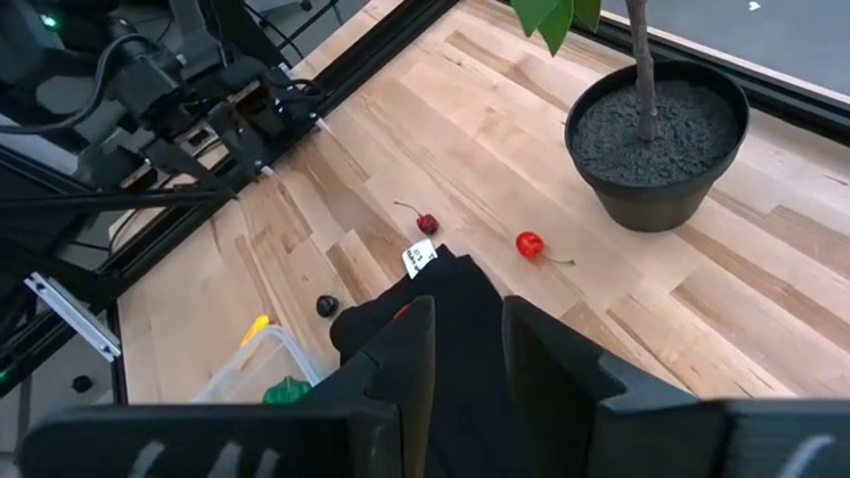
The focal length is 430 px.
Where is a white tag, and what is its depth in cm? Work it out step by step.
Location: (420, 254)
Opposite edges: (406, 267), (432, 244)
Size in pixels = √((432 - 406)² + (267 - 244)²) = 35 px
Physical size ≈ 3.7 cm
Depth = focal length × physical size / size in pixels = 430 × 3.7 / 35 = 45.5 cm
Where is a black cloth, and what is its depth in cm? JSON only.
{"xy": [476, 440], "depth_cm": 34.2}
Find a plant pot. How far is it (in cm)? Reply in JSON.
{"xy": [647, 207], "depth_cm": 32.3}
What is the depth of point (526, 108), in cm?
50.6
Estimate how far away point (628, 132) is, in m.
0.336
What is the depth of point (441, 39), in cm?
64.2
